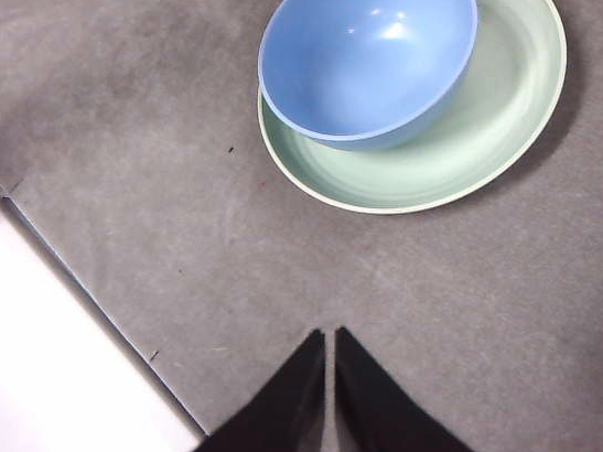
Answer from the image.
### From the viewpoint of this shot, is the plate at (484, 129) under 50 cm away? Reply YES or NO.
YES

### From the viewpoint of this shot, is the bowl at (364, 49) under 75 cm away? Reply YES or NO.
YES

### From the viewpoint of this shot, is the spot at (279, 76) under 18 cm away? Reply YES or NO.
NO

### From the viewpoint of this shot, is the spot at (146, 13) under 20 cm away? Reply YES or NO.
NO

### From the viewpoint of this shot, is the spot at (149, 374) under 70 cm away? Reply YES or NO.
YES

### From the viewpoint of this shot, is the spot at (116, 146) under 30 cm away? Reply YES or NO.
NO

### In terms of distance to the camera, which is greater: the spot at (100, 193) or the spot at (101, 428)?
the spot at (100, 193)

